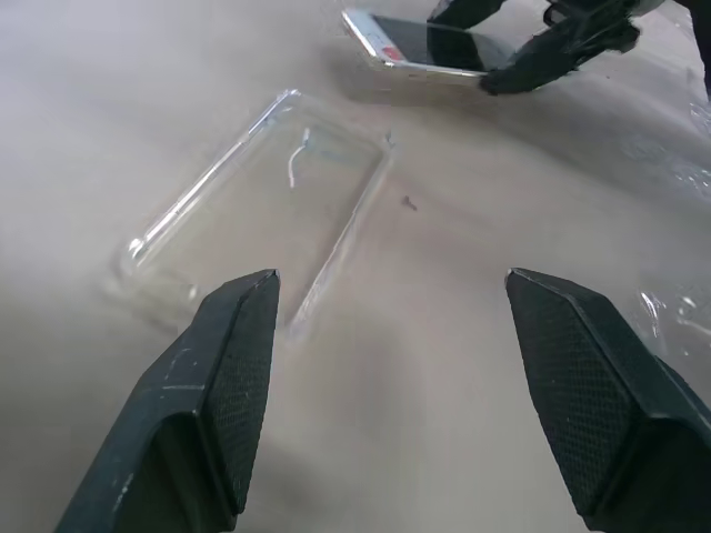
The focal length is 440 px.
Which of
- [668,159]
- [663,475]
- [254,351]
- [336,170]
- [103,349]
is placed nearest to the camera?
[663,475]

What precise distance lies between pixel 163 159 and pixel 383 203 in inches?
3.27

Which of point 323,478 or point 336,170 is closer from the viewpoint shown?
point 323,478

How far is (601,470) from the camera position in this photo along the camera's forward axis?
64mm

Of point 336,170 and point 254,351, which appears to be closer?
point 254,351

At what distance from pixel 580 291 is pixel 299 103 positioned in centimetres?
15.7

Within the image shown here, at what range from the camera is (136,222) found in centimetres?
13.7

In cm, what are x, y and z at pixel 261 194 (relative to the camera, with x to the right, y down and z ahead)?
(-3.4, -2.7, 16.1)

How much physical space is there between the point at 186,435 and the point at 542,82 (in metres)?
0.241

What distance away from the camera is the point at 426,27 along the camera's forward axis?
0.803 ft

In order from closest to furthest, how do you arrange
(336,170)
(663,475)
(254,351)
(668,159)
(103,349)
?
1. (663,475)
2. (254,351)
3. (103,349)
4. (336,170)
5. (668,159)

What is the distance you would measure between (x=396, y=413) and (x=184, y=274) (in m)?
0.074

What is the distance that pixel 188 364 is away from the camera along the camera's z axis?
0.208 ft

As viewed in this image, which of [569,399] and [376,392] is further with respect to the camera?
[376,392]

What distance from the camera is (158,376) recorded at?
6.2 centimetres

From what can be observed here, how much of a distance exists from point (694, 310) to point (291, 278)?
16.9 centimetres

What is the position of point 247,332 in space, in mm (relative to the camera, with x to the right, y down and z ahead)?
(-19, 11, 77)

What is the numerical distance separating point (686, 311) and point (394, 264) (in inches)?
5.01

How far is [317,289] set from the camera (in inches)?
5.59

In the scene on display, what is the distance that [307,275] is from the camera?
144mm

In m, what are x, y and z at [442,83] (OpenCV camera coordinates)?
(0.048, -0.102, 0.241)

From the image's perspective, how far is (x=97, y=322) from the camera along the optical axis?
11.6cm

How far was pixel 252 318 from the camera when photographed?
0.081 metres
